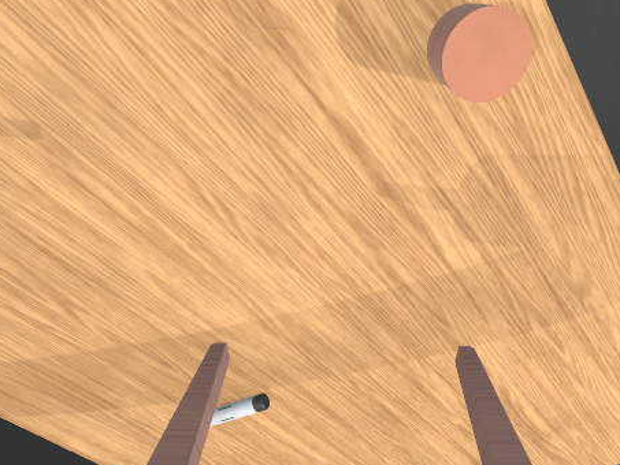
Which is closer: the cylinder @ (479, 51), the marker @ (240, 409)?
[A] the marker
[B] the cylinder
B
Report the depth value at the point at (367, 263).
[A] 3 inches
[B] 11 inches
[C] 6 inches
B
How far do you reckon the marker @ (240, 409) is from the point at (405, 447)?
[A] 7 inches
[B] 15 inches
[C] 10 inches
A
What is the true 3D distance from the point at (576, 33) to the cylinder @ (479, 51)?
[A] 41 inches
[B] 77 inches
A
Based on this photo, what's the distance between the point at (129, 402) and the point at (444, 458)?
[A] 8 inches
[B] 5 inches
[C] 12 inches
C
